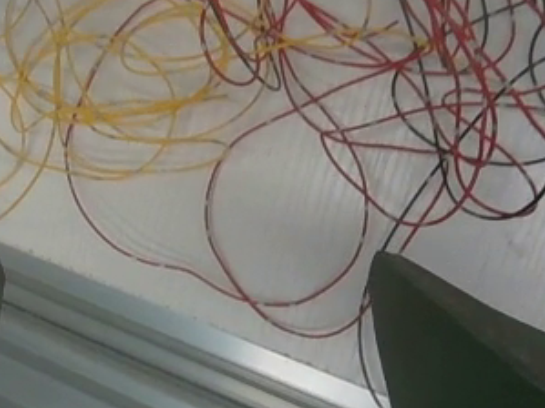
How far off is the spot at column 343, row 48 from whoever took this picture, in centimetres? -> 32.7
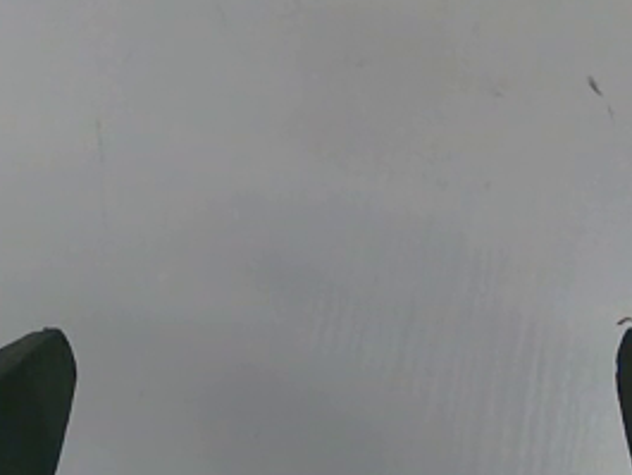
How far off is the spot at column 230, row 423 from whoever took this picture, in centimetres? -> 33.4
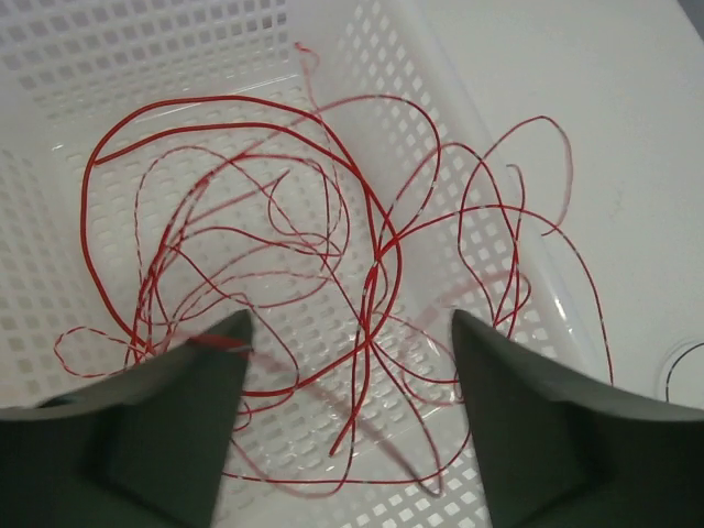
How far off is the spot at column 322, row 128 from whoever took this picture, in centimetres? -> 30.6
